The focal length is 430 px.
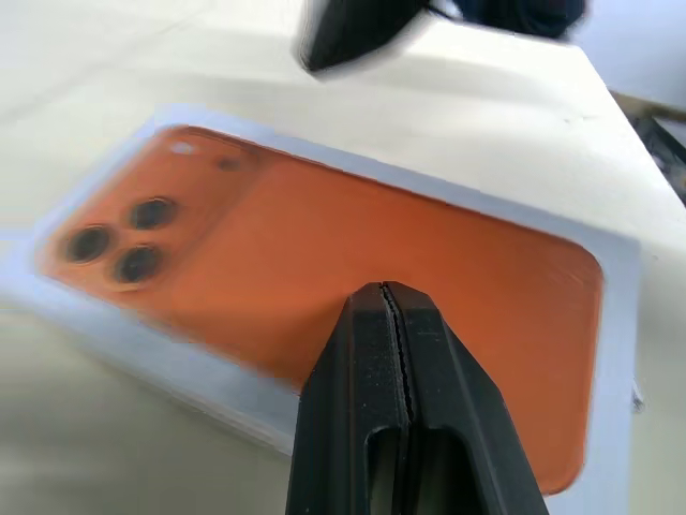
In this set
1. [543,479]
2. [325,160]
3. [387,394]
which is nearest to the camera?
[387,394]

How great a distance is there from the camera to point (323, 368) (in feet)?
0.221

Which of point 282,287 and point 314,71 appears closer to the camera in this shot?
point 282,287

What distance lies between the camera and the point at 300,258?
0.115m

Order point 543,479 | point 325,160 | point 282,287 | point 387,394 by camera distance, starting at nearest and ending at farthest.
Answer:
point 387,394
point 543,479
point 282,287
point 325,160

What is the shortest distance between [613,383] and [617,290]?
0.088 ft

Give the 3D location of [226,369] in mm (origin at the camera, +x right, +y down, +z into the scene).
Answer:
(-26, 25, 94)

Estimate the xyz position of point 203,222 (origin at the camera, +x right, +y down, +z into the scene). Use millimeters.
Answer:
(-42, -11, 126)

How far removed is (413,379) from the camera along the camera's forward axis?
0.207 feet

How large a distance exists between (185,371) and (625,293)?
0.112m

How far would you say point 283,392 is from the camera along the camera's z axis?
0.296ft

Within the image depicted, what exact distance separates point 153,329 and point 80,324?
0.020 m

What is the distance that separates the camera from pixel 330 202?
12.9cm

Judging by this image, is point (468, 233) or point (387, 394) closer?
point (387, 394)

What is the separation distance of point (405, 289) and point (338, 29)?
0.315 feet

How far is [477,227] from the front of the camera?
0.123m

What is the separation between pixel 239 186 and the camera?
13.6 cm

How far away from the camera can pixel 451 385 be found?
6.2cm

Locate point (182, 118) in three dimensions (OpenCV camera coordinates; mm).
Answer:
(-60, -52, 156)

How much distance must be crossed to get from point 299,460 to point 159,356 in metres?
0.056

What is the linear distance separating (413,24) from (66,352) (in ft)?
0.510

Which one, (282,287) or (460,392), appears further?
(282,287)

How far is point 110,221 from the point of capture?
0.126 m
